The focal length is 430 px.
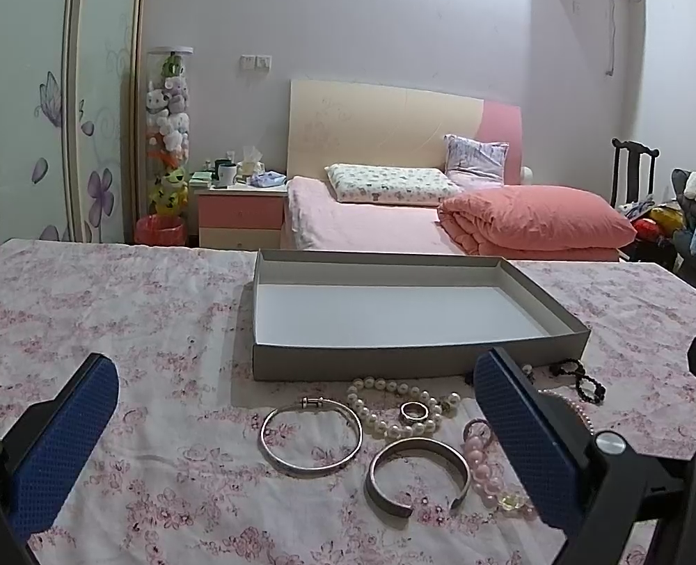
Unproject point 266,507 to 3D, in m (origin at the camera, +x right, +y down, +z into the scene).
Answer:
(-0.043, 0.133, 0.223)

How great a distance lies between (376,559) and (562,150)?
10.180 feet

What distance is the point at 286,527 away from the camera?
0.213 meters

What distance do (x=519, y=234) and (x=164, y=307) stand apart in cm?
124.7

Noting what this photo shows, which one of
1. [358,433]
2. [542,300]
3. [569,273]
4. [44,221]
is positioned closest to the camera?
[358,433]

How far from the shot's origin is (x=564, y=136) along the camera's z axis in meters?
2.651

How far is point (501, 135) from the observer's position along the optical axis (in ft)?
8.121

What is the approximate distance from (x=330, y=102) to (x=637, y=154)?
6.775 feet

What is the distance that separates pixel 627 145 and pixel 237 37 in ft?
8.254

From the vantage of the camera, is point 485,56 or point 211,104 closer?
point 211,104

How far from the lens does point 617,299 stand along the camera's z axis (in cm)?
54.6

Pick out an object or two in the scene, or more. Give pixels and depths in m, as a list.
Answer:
- pink floral tablecloth (90, 337): 0.340 m
- shallow grey cardboard tray (403, 361): 0.345 m

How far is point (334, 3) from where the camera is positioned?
2.047 meters

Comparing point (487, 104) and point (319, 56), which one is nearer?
point (319, 56)

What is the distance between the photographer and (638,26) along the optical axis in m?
2.322

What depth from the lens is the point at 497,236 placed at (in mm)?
1383

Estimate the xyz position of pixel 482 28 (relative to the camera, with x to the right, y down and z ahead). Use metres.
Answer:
(0.895, -1.545, 2.253)

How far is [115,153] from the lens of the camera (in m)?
1.846
